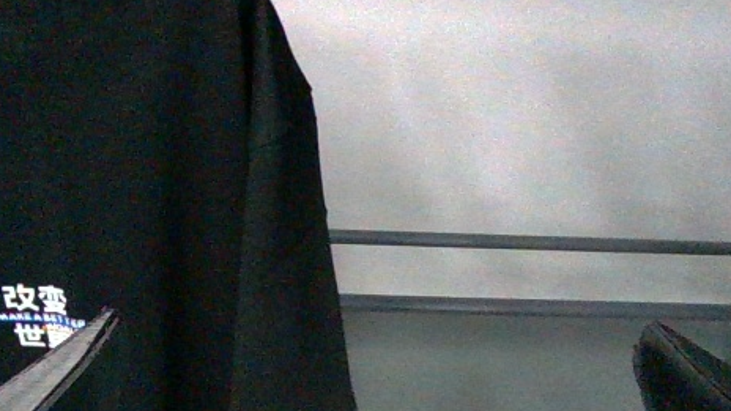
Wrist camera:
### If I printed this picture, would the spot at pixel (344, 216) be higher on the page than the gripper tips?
Yes.

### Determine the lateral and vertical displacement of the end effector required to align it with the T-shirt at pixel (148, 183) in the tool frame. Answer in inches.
Left: 3.5 inches; down: 2.5 inches.

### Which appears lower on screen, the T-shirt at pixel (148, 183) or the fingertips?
The fingertips.

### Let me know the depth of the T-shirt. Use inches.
11.5 inches.

